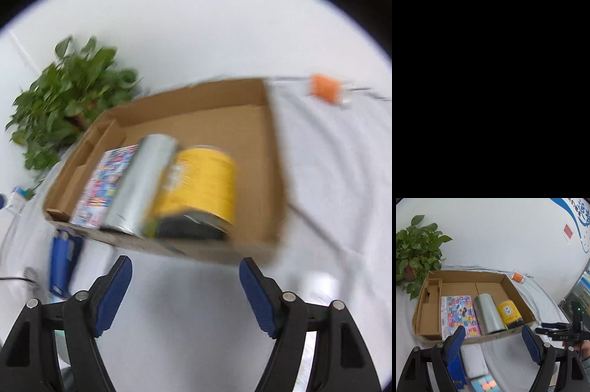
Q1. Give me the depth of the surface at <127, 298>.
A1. 230 millimetres

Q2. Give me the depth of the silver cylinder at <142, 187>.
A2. 226 millimetres

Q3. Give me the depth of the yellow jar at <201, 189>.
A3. 188 millimetres

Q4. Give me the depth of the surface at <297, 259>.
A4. 194 millimetres

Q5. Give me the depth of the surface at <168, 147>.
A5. 267 millimetres

